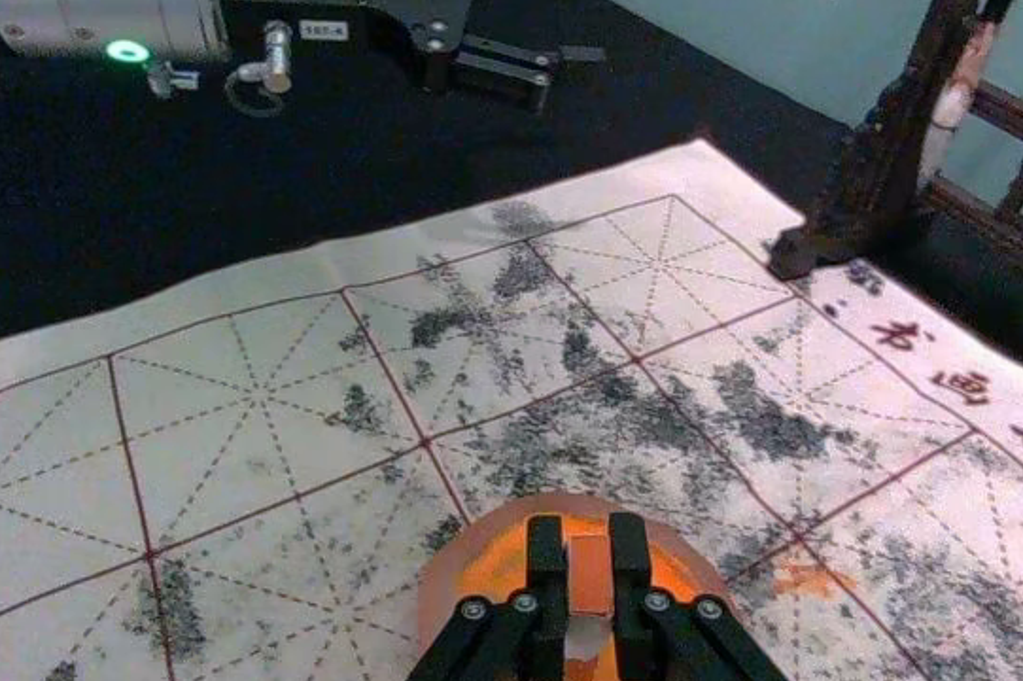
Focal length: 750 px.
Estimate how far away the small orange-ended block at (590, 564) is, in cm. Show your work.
True span ~ 1.5 cm
Edges: (589, 534), (592, 613)
Apparent span = sqrt((592 - 589)**2 + (613 - 534)**2) = 79 px
Distance from the camera = focal length * true span / apparent span = 750 * 1.5 / 79 = 14.2 cm
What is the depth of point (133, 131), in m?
0.45
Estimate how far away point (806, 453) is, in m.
0.29
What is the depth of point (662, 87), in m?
0.54
